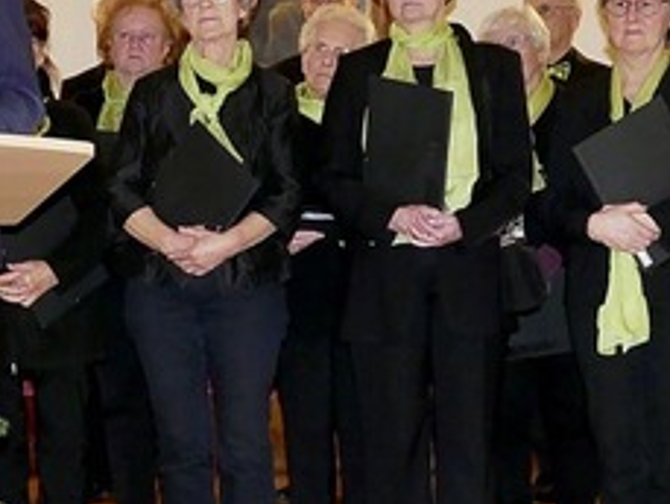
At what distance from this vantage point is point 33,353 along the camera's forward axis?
18.5ft

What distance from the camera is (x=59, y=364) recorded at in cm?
567

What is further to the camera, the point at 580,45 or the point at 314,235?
the point at 580,45

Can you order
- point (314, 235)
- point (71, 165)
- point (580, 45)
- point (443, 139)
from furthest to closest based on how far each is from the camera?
point (580, 45)
point (314, 235)
point (443, 139)
point (71, 165)

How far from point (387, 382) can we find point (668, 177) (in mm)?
851

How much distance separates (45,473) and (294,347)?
83 cm

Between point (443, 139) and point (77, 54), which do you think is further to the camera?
point (77, 54)

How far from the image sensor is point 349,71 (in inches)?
210

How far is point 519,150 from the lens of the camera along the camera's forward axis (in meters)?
5.23

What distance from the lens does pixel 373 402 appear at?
17.3 ft

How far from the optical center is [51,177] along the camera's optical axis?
3003 mm

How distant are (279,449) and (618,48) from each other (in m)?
3.86

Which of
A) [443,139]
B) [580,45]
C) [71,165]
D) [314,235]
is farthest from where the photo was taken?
[580,45]

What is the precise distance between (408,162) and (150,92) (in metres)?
0.75

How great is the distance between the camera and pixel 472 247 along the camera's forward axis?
517 cm

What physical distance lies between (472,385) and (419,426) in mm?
190

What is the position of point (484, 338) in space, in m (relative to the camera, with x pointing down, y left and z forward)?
(0.21, -0.36, 5.19)

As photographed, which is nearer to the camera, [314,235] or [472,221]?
[472,221]

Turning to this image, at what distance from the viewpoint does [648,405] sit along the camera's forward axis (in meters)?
5.13

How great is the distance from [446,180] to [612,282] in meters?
0.48

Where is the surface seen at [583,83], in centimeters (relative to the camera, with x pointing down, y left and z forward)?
(-42, -62, 530)

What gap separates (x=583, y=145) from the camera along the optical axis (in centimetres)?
503

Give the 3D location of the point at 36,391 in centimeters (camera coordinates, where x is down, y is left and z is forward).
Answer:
(38, 82, 582)
